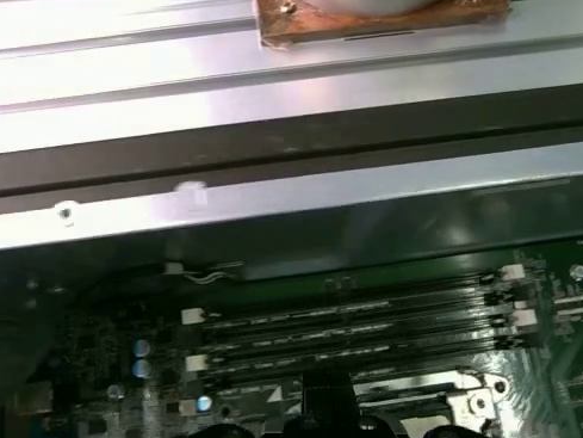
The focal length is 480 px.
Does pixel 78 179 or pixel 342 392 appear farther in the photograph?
pixel 342 392

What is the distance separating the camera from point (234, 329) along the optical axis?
0.224m

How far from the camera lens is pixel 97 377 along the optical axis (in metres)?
0.222

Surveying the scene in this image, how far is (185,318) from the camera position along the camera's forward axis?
211 millimetres

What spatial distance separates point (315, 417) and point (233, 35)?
0.240m

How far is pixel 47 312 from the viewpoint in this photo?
0.590 ft

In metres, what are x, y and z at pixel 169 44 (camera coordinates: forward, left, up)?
(0.288, 0.075, 0.107)

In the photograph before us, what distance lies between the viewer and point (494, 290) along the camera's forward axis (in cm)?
22.3

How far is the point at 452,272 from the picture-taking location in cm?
23.0

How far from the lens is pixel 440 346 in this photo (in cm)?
22.1

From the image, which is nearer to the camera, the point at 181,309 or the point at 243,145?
the point at 243,145

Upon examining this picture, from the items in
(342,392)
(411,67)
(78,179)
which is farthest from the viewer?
(411,67)

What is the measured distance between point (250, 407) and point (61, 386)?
88 millimetres

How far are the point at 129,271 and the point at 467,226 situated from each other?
0.419ft

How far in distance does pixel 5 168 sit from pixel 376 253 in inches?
6.08

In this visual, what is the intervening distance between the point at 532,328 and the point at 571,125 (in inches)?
5.74

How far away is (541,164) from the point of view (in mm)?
88

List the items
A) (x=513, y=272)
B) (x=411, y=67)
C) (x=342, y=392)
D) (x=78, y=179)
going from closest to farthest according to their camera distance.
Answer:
(x=78, y=179)
(x=342, y=392)
(x=513, y=272)
(x=411, y=67)

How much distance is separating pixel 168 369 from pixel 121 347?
2.5 cm

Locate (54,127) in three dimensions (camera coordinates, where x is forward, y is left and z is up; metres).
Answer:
(0.275, 0.138, 0.054)

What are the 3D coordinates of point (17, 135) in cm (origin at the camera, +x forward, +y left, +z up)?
(27.3, 15.9, 4.8)

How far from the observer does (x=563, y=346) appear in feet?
0.728

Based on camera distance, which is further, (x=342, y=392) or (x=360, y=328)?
(x=360, y=328)
